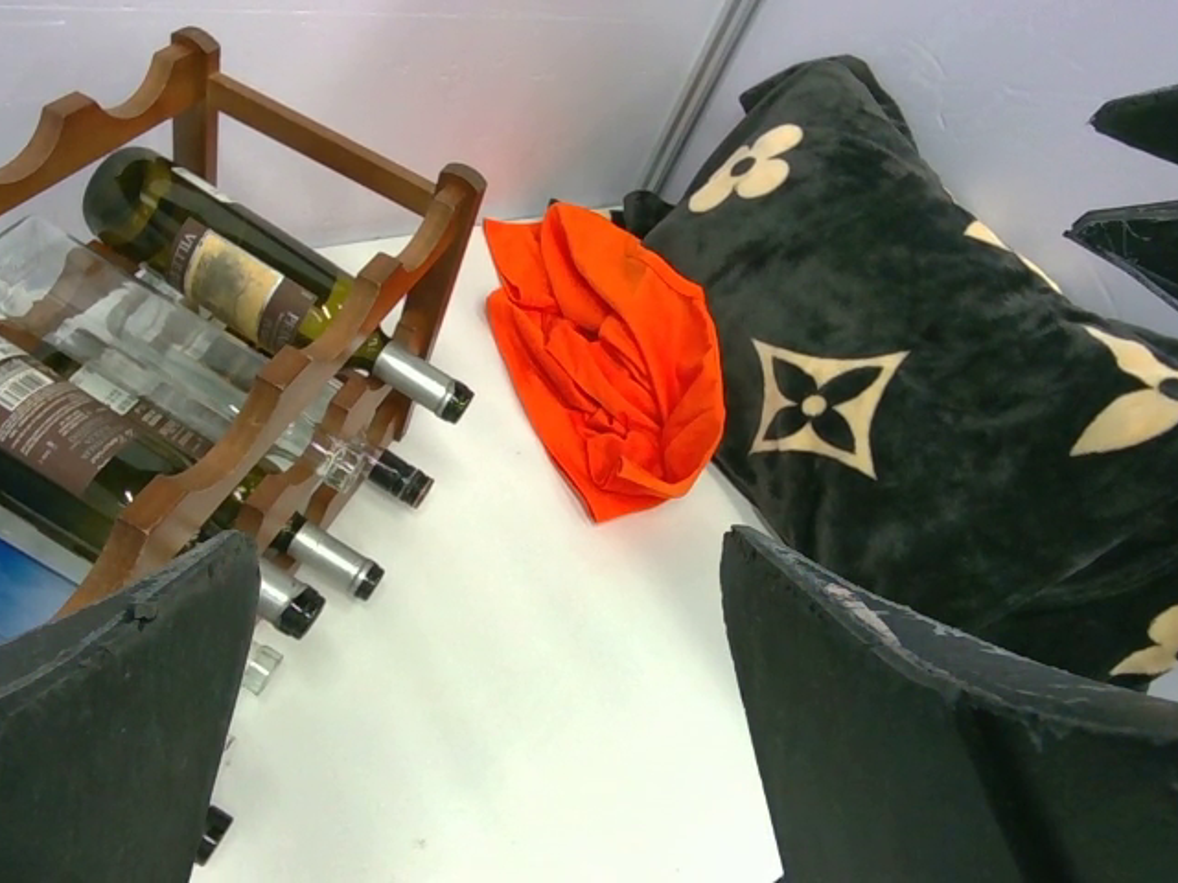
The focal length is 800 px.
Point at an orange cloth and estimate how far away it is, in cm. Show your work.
Position in the image: (600, 321)
Opposite edges: (514, 382), (709, 314)
Size in pixels = sqrt((709 - 514)^2 + (382 - 314)^2) = 207 px
Physical size ≈ 19.6 cm
Distance from the camera = focal length * physical size / size in pixels = 800 * 19.6 / 207 = 75.7 cm
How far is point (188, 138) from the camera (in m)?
0.58
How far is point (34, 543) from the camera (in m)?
0.41
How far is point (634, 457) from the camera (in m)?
0.73
